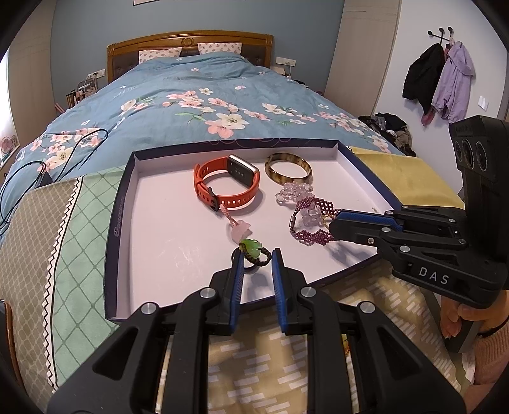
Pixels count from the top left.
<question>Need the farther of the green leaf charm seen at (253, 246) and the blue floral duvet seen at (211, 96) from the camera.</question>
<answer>I'd go with the blue floral duvet.</answer>
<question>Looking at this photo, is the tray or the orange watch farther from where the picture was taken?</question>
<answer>The orange watch is deeper.</answer>
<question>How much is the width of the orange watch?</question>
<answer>About 6.6 cm.</answer>
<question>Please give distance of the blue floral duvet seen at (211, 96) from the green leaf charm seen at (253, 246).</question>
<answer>About 74.3 cm, straight-line.</answer>
